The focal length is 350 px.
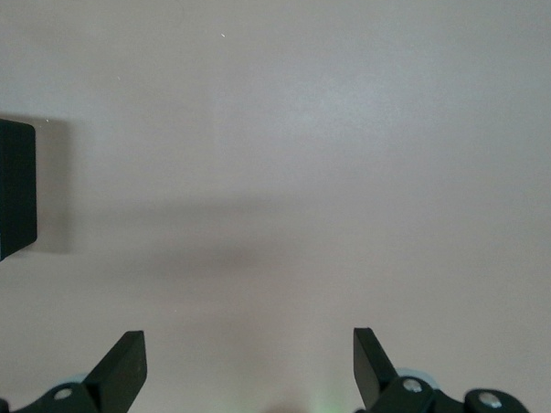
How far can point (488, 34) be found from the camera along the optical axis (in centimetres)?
58.2

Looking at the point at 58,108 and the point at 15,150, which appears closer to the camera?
the point at 15,150

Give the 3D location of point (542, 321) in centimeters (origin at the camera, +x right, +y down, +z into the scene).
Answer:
(50.3, 21.6, 66.3)

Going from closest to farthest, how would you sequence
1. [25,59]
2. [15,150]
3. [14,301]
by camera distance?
1. [15,150]
2. [25,59]
3. [14,301]

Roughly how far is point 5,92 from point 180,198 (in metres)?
0.37

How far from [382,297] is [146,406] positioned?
1.749 ft

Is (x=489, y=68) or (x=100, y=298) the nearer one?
(x=489, y=68)

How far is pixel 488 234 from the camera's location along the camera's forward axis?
0.64m

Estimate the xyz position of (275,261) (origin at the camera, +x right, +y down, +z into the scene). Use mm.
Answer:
(0, 104, 663)

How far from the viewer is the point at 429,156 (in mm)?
620

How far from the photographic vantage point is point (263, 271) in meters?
0.67

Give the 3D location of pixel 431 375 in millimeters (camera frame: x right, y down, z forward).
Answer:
(307, 334, 691)

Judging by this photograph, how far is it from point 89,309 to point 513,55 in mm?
900

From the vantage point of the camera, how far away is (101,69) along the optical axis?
0.61 m

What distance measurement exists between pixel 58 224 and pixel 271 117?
45.1cm

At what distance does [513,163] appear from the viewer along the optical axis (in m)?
0.62

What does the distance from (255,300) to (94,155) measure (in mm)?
401

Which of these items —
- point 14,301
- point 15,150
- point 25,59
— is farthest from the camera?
point 14,301

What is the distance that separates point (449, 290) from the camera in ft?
2.16

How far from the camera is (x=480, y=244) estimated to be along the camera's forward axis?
0.64 meters

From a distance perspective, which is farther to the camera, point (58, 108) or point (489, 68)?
point (58, 108)

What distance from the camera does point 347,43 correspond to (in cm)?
59.2

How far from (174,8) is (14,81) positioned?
0.32 m
